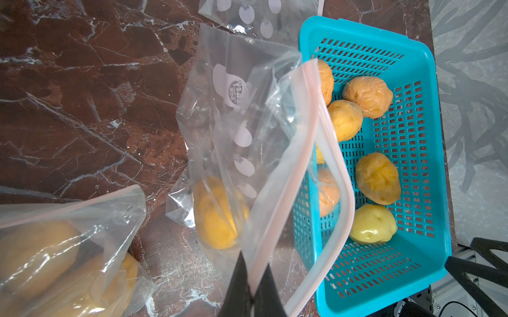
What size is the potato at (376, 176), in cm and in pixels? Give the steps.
True size ≈ 8.8 cm
Edges: (372, 153), (382, 204)
Size in the image = √((382 - 372)² + (204 - 153)²) = 52 px
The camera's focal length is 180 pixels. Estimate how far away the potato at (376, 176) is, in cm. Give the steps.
Depth = focal length · true size / size in the image = 180 · 8.8 / 52 = 30.5 cm
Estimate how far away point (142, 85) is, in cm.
24.6
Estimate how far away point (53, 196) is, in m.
0.211
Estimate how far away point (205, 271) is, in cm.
26.3
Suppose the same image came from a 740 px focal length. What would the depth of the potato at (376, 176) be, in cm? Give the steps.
Depth = focal length · true size / size in the image = 740 · 8.8 / 52 = 125.2 cm
